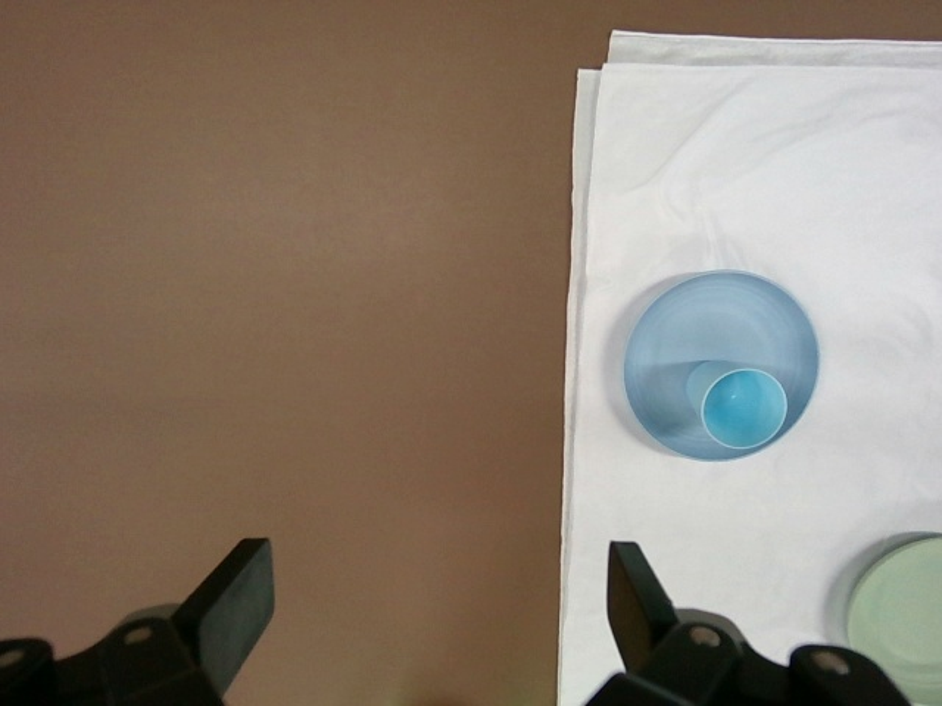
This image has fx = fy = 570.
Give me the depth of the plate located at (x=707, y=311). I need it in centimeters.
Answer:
58.5 centimeters
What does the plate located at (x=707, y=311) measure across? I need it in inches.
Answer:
7.7 inches
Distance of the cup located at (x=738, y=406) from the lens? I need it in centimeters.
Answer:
55.6 centimeters
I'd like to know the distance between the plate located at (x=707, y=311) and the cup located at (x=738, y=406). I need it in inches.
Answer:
4.0 inches
